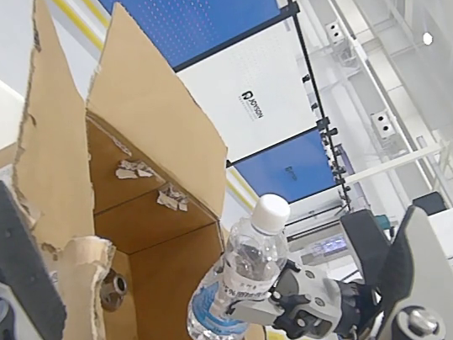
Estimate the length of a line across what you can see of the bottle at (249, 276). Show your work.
Real span ≈ 5.2 cm
Opposite edges: (220, 259), (269, 288)
Apparent span = sqrt((269 - 220)^2 + (288 - 259)^2) = 57 px
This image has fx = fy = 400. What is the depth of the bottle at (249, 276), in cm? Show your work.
Distance = focal length * real span / apparent span = 400 * 5.2 / 57 = 36.5 cm
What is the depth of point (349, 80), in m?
8.408
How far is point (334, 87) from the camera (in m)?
8.412
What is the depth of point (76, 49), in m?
2.149
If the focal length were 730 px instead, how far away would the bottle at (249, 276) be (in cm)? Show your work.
Distance = focal length * real span / apparent span = 730 * 5.2 / 57 = 66.6 cm
